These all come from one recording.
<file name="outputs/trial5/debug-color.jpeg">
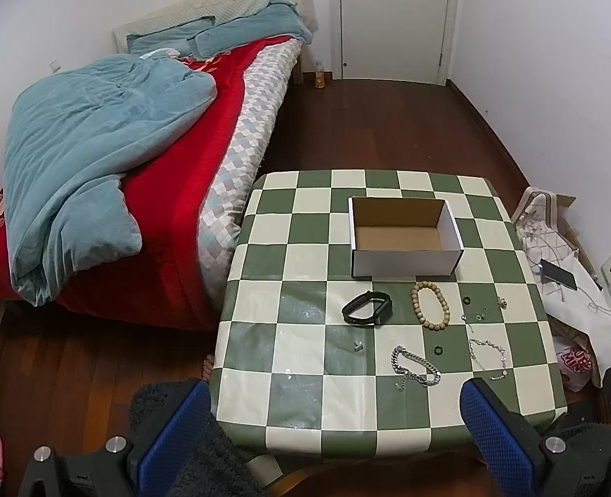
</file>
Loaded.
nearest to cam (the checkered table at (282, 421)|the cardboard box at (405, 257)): the checkered table
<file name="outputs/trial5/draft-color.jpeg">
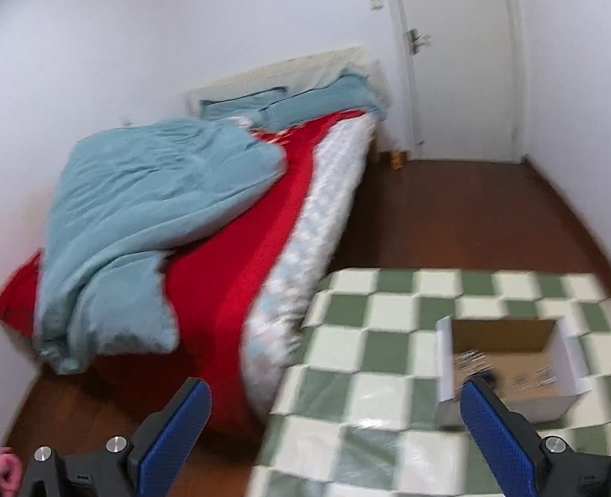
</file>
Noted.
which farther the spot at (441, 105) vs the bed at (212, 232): the spot at (441, 105)
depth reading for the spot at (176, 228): 63 cm
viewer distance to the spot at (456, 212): 148 cm
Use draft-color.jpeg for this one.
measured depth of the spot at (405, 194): 175 cm
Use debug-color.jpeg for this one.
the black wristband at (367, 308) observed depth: 46 cm
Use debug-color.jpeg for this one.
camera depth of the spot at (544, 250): 78 cm
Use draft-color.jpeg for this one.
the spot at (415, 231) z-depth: 141 cm
